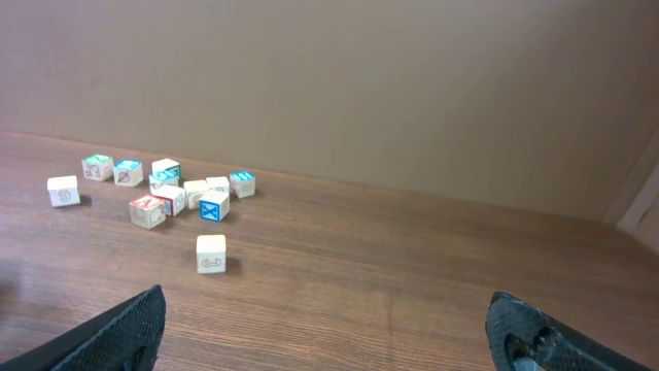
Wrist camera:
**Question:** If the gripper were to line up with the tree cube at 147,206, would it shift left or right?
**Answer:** Left.

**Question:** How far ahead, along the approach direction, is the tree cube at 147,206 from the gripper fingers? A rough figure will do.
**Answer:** 0.30 m.

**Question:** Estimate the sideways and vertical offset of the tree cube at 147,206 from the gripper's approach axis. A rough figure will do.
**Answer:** 0.23 m to the left / 0.13 m down.

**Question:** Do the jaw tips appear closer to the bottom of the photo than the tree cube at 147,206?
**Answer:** Yes.

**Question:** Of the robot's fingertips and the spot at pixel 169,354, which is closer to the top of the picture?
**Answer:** The robot's fingertips.

